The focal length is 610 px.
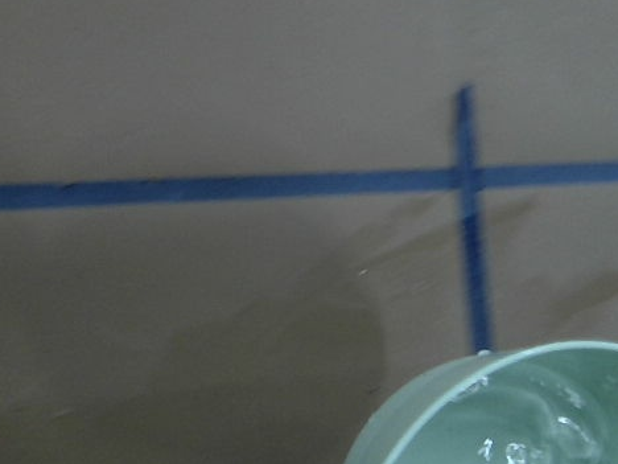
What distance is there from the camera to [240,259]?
0.251 metres

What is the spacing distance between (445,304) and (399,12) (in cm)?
12.7

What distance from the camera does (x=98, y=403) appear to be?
23.7cm

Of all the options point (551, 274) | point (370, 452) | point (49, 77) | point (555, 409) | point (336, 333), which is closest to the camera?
point (370, 452)

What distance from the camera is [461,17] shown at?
271mm

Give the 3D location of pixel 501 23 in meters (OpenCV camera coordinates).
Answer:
(0.085, -0.092, 0.276)

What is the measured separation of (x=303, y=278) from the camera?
25.7cm

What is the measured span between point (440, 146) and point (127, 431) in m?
0.177

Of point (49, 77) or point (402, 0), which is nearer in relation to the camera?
point (49, 77)

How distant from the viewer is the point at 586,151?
0.944 ft

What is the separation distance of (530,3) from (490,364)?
0.602ft

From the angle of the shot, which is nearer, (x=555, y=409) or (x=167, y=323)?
(x=555, y=409)

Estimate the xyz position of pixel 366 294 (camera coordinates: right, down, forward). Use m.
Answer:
(0.025, 0.027, 0.263)

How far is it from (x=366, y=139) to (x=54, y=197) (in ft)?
0.421

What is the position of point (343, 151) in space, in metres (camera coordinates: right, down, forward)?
(0.015, -0.034, 0.262)

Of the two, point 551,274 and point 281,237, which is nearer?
point 281,237

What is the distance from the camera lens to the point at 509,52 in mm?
277

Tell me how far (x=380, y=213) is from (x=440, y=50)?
0.249 feet

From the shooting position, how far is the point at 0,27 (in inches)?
9.15

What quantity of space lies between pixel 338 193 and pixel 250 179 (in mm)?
38

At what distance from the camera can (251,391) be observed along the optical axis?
0.823 feet

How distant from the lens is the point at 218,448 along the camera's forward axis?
0.247 meters

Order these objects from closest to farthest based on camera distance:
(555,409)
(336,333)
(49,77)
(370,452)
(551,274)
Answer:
(370,452) → (555,409) → (49,77) → (336,333) → (551,274)
